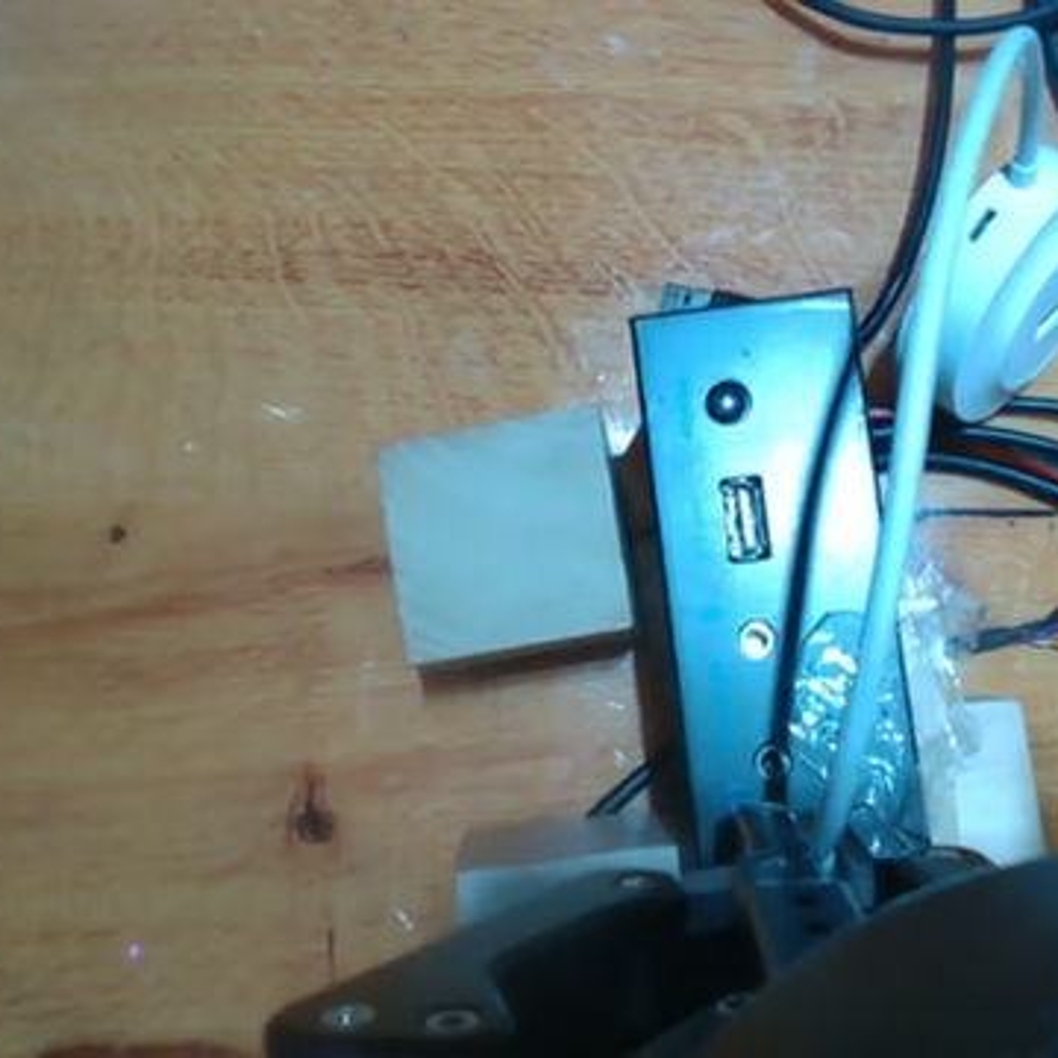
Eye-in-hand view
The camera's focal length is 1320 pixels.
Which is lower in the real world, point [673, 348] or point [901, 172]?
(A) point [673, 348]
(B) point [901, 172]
B
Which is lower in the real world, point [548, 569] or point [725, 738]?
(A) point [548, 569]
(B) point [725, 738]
A
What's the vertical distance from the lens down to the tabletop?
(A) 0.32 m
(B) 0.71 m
A
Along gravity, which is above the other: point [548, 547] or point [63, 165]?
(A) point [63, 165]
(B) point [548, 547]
B
